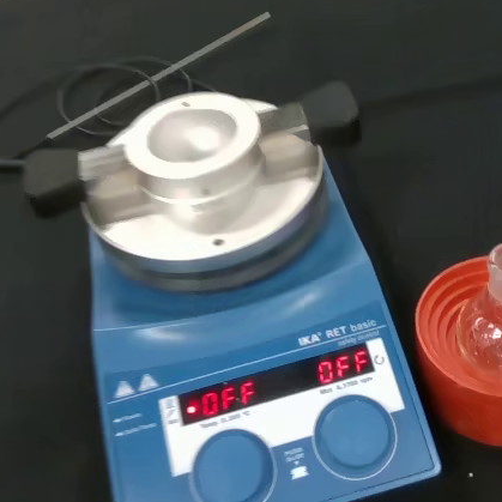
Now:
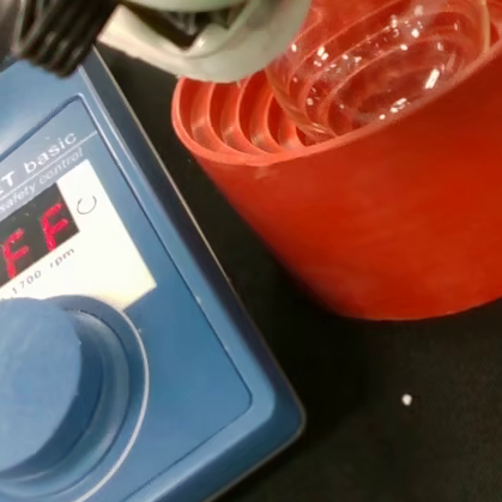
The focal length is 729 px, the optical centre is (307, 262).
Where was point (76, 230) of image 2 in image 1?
[373, 370]
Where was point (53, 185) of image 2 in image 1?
[364, 343]
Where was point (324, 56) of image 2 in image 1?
[485, 335]
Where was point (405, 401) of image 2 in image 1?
[470, 475]
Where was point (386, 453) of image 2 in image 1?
[459, 492]
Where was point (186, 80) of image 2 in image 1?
[420, 308]
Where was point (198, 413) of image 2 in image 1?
[412, 464]
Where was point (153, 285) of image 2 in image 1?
[403, 408]
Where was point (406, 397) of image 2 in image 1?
[471, 473]
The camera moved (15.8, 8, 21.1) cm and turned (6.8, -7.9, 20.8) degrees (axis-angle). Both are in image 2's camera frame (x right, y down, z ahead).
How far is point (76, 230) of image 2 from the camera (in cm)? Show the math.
Same point in image 1: (373, 370)
Lens distortion: small
Corrected for the turn = (373, 370) rotated by (-6.8, 7.9, -20.8) degrees = (529, 412)
Disparity in x = 529 − 76 = 453 px
Pixels from centre = 529 − 307 = 222 px
Depth = (focal length × move right − pixels from centre × move ahead) / disparity = (729 × 15.8 − 222 × 21.1) / 453 = (11518.2 − 4684.2) / 453 = 6834 / 453 = 15.1 cm
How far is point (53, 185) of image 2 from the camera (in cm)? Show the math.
Same point in image 1: (364, 343)
Lens distortion: small
Corrected for the turn = (364, 343) rotated by (-6.8, 7.9, -20.8) degrees = (509, 388)
Disparity in x = 509 − 53 = 456 px
Pixels from centre = 509 − 307 = 202 px
Depth = (focal length × move right − pixels from centre × move ahead) / disparity = (729 × 15.8 − 202 × 21.1) / 456 = (11518.2 − 4262.2) / 456 = 7256 / 456 = 15.9 cm
